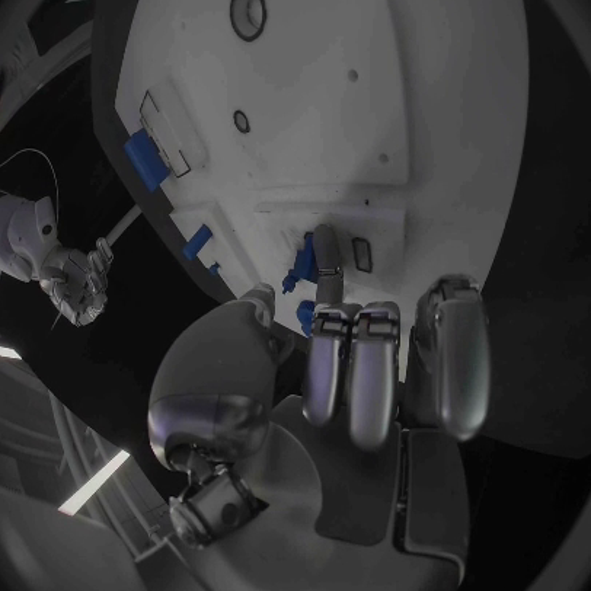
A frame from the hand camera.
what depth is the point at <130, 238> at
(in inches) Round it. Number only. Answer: 45
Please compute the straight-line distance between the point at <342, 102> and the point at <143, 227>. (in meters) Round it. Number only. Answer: 1.67
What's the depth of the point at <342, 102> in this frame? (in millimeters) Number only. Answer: 64
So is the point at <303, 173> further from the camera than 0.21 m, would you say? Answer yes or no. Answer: no
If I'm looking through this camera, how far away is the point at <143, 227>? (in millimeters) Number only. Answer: 1200
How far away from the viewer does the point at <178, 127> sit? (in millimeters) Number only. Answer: 120
